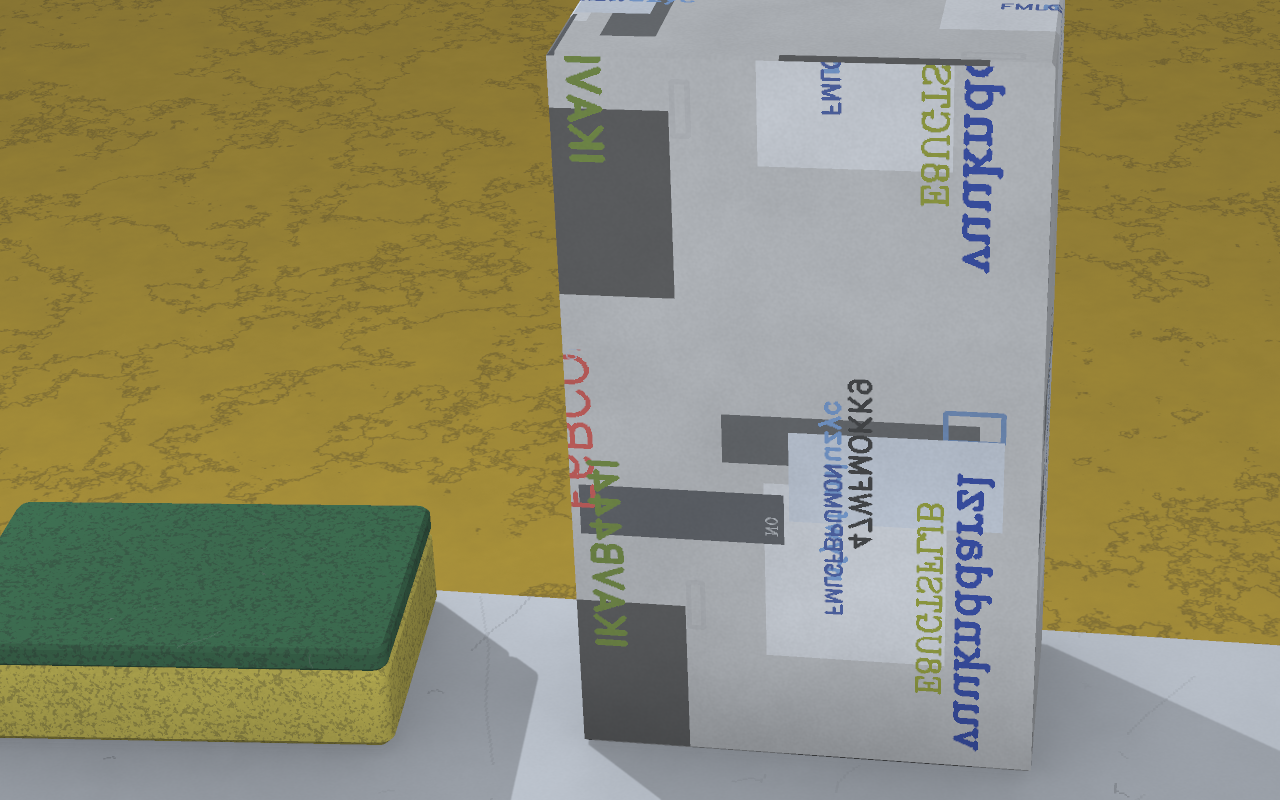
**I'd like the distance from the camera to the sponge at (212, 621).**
The depth is 622 mm.

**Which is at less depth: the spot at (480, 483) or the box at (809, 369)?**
The box at (809, 369) sits closer.

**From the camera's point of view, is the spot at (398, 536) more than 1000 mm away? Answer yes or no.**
no

